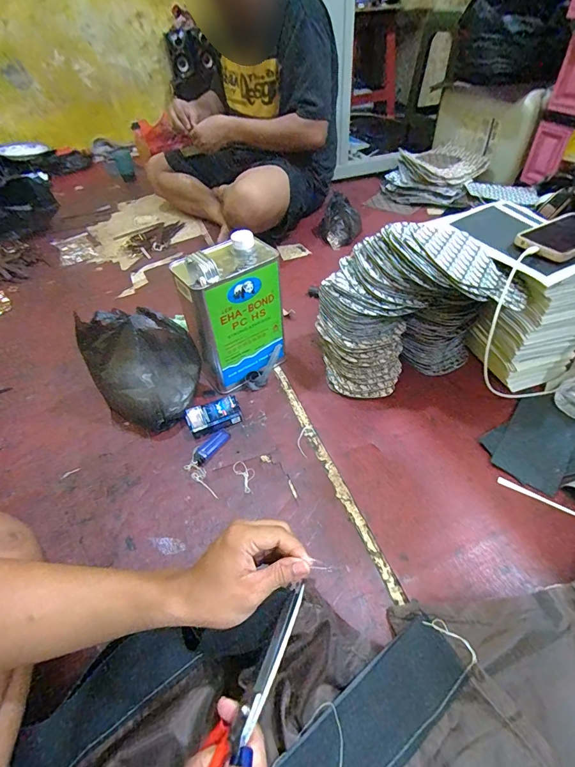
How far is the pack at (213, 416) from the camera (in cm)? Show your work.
Opposite edges: (187, 425), (240, 406)
True size: about 10.2 cm
Size in pixels = sqrt((240 - 187)^2 + (425 - 406)^2) = 56 px
Focal length: about 380 px
Distance from the camera = focal length * true size / size in pixels = 380 * 10.2 / 56 = 69.2 cm
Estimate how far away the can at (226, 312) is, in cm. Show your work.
Opposite edges: (189, 254), (242, 386)
True size: about 26.6 cm
Size in pixels = sqrt((242 - 189)^2 + (386 - 254)^2) = 142 px
Distance from the camera = focal length * true size / size in pixels = 380 * 26.6 / 142 = 71.2 cm
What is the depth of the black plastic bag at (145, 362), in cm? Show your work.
Opposite edges: (84, 362), (201, 362)
True size: about 21.0 cm
Size in pixels = 201 - 84 = 117 px
Distance from the camera = focal length * true size / size in pixels = 380 * 21.0 / 117 = 68.2 cm
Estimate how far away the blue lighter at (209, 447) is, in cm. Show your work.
Opposite edges: (226, 430), (194, 463)
True size: about 7.8 cm
Size in pixels = sqrt((226 - 194)^2 + (463 - 430)^2) = 46 px
Distance from the camera = focal length * true size / size in pixels = 380 * 7.8 / 46 = 64.4 cm
